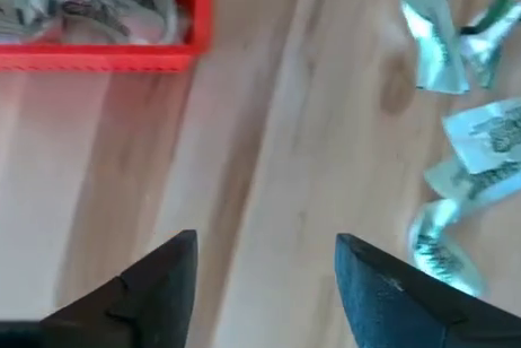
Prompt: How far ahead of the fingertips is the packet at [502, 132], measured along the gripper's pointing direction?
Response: 9.9 cm

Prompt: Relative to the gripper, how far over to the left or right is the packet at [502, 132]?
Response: 13.2 cm right

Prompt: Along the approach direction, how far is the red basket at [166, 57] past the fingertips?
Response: 7.8 cm

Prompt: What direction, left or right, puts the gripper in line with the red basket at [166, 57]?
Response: left

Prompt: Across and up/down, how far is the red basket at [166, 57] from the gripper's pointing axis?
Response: 4.3 cm left / 5.5 cm up

